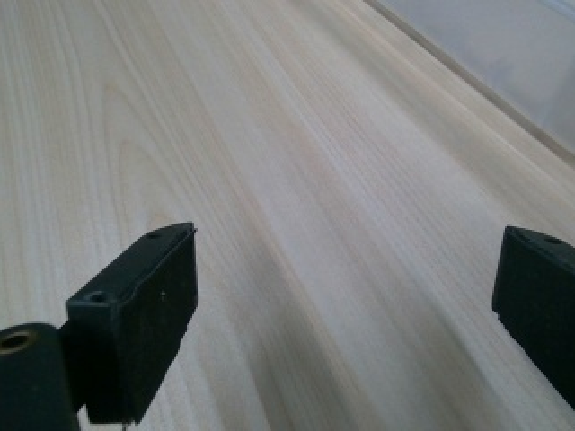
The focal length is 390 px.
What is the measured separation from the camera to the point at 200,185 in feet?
0.506

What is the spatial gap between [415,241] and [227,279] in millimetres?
65

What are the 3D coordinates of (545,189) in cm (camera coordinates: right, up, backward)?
(9.2, 0.9, -13.4)

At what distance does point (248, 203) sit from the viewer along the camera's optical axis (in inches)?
5.80

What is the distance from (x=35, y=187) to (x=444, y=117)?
0.170m

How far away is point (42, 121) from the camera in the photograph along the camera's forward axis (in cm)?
18.4

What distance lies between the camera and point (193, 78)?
0.612 ft

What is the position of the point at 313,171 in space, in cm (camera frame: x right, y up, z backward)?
(1.0, 1.7, -15.1)

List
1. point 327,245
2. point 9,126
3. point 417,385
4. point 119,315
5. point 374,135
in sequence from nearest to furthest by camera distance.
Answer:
point 119,315
point 417,385
point 327,245
point 374,135
point 9,126

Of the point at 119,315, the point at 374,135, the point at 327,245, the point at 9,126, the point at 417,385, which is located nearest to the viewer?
the point at 119,315

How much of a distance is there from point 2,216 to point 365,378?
15.0cm

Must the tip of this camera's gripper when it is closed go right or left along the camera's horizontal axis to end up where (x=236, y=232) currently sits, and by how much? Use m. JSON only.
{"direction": "left", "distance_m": 0.033}

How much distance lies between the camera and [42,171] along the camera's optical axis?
0.169 m

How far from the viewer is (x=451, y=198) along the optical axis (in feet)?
0.451

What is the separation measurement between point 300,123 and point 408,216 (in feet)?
0.199

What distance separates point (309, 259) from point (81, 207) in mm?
93

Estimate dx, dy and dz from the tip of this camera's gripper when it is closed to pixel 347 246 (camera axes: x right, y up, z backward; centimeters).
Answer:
(0.6, -0.4, -2.1)

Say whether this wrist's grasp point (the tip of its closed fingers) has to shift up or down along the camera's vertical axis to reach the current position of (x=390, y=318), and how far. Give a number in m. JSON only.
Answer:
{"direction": "down", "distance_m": 0.025}

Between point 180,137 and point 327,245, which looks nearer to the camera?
point 327,245

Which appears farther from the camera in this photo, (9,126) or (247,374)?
(9,126)

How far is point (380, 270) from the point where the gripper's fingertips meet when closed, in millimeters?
25

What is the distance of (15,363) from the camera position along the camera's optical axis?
0.187 feet

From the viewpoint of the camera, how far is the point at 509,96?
0.143m

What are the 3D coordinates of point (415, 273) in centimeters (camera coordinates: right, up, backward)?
(4.2, -1.9, -12.6)

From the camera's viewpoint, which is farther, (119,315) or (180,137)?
(180,137)

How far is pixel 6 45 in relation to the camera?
0.219 m

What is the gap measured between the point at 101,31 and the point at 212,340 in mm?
184
